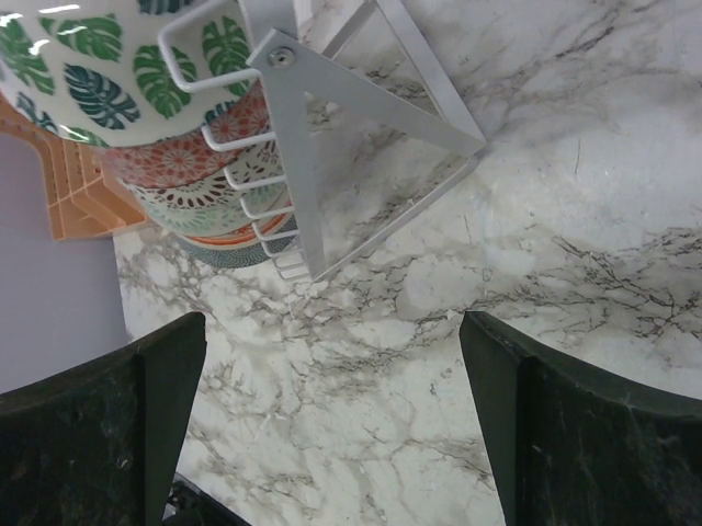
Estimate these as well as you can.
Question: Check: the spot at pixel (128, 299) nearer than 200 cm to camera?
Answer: yes

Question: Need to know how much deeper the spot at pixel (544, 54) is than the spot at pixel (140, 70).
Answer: 10.6 cm

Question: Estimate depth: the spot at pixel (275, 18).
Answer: 12.1 cm

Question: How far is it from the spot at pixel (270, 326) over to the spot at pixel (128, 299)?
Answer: 44.7 cm

